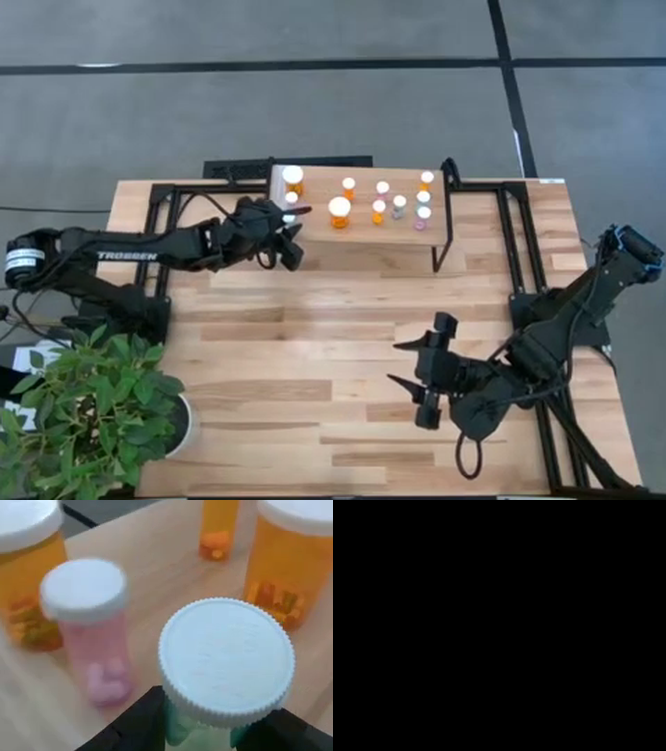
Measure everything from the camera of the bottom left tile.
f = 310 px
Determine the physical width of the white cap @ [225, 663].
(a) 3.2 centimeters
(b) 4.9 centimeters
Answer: a
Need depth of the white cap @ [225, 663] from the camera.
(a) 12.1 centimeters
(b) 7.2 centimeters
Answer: b
